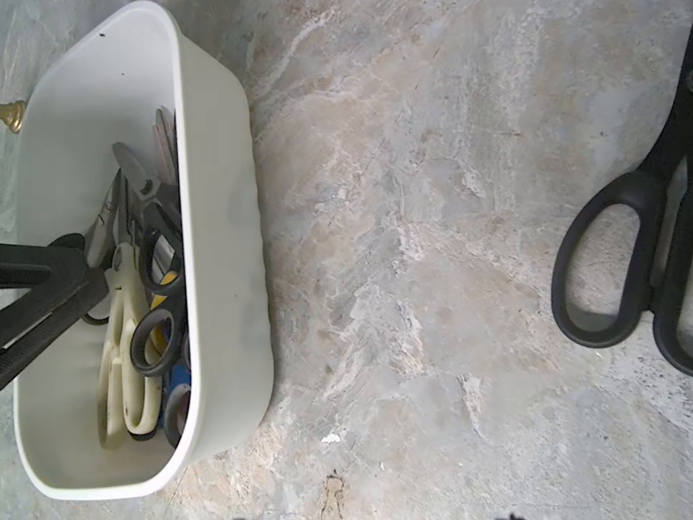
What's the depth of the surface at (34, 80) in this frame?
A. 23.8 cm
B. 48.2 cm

B.

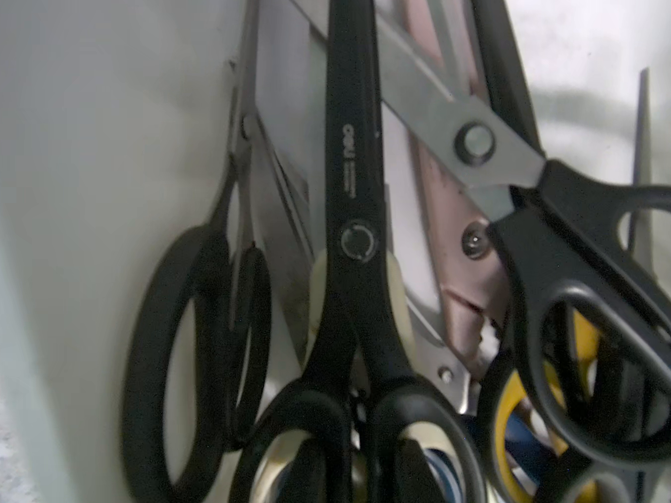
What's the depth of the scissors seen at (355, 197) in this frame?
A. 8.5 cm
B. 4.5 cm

A.

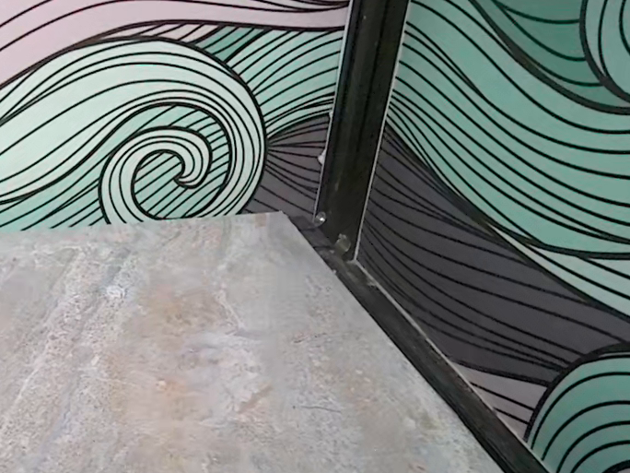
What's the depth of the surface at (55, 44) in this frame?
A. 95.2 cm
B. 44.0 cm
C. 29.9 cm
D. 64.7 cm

B.

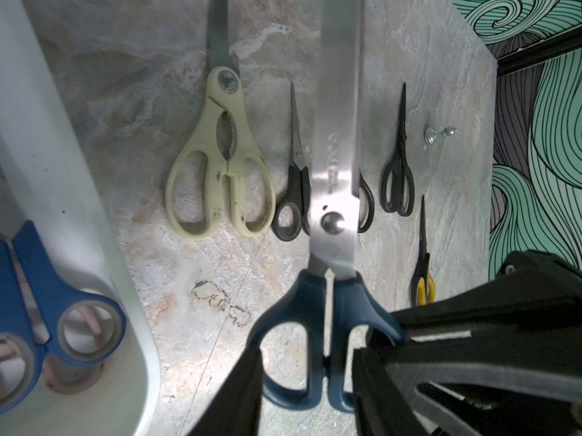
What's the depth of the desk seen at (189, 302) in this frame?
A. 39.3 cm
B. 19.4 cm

B.

